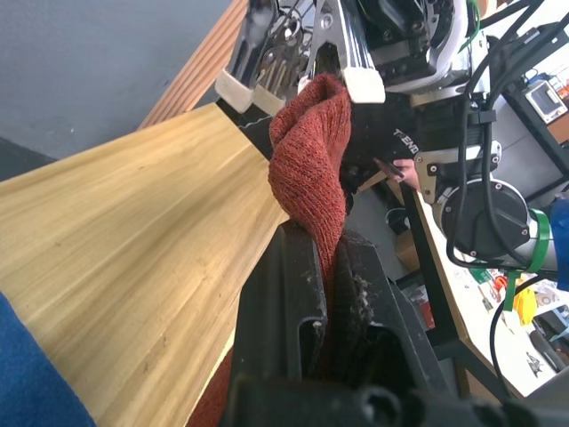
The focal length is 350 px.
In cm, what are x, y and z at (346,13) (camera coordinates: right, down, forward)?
(2.6, -8.5, 14.7)

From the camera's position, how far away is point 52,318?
0.263 metres

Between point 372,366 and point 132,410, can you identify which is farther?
point 132,410

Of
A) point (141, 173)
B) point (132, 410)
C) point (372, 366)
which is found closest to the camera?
point (372, 366)

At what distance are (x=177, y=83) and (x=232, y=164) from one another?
169 millimetres

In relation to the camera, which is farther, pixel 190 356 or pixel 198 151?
pixel 198 151

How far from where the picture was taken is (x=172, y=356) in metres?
0.305

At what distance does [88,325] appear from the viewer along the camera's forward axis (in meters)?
0.277

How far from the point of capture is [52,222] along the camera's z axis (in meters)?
0.305

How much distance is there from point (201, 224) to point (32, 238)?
18.5 cm

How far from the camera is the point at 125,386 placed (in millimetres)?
265

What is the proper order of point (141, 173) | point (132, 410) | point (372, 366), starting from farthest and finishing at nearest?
point (141, 173) > point (132, 410) > point (372, 366)

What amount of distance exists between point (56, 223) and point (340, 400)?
0.331 meters

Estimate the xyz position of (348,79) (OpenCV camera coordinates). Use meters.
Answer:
(0.024, -0.052, 0.133)

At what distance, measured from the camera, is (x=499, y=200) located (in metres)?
0.268

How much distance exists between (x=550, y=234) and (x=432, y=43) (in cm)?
18.0

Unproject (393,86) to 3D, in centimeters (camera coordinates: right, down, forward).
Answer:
(6.2, -7.3, 19.8)

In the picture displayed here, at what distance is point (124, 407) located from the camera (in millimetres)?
255

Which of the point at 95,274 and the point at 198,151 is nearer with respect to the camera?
the point at 95,274

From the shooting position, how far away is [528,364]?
933 mm

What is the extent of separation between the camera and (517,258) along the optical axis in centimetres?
27.0

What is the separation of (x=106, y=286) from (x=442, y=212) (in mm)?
295

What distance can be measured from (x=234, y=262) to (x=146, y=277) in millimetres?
123
